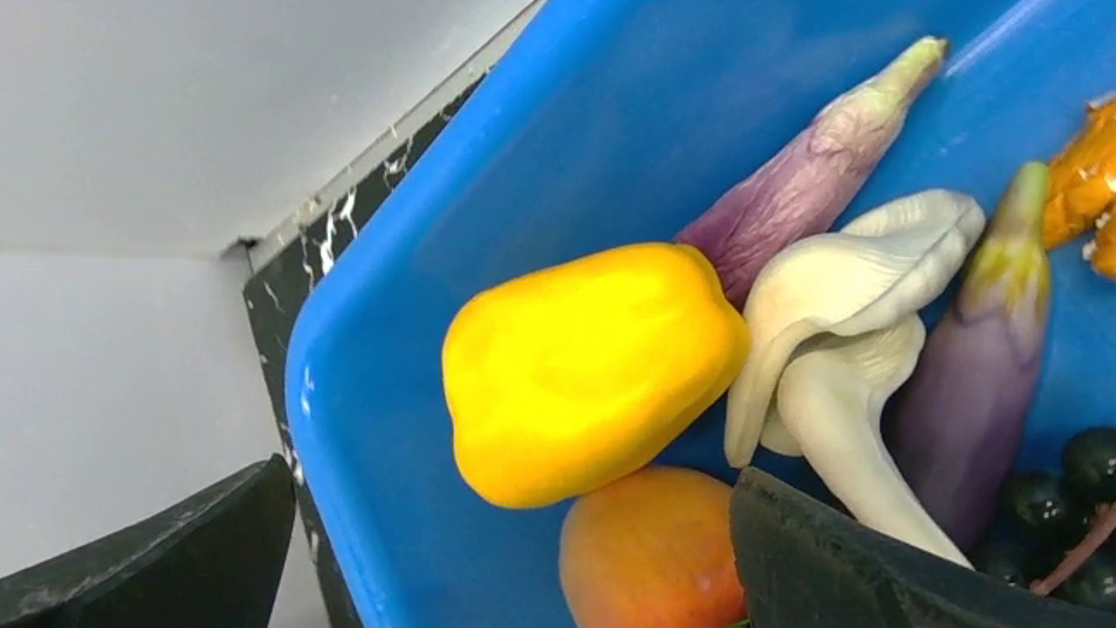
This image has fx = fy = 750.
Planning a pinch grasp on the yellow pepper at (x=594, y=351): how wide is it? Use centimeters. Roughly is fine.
My estimate is 9 cm.
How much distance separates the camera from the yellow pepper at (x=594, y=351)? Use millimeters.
Close to 203 mm.
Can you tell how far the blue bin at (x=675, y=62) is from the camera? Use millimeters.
That's 190 mm.
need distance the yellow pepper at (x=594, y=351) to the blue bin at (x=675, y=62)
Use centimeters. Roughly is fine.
Best guess: 8 cm.
